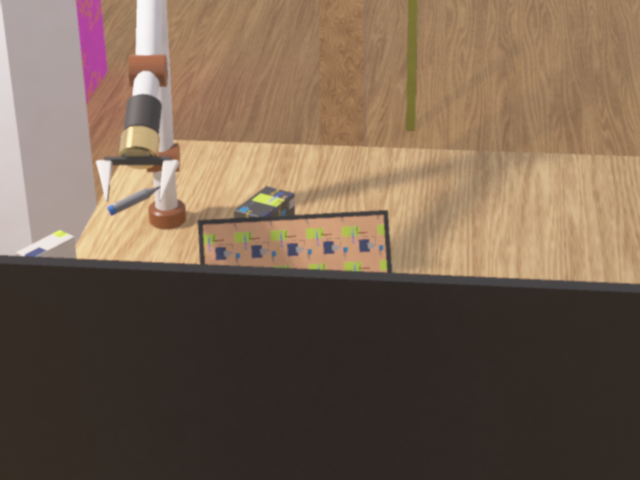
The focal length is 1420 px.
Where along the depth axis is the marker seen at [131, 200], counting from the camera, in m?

2.3 m

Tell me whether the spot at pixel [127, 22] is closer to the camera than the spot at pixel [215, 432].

No

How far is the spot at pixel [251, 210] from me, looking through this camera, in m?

2.6 m

